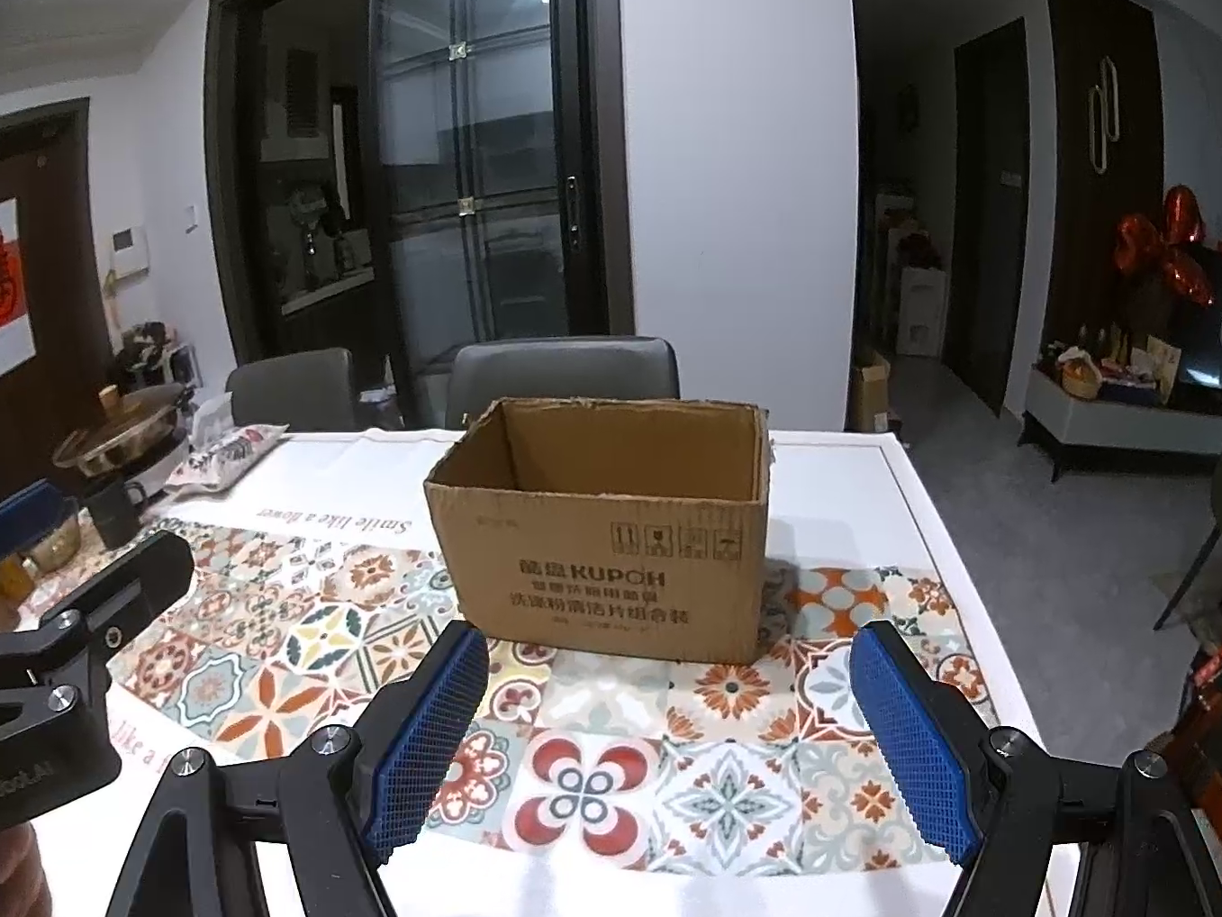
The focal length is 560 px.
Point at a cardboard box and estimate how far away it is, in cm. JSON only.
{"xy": [588, 524], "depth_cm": 34.5}
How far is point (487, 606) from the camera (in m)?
0.406
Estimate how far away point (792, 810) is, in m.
0.290
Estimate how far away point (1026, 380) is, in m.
2.230
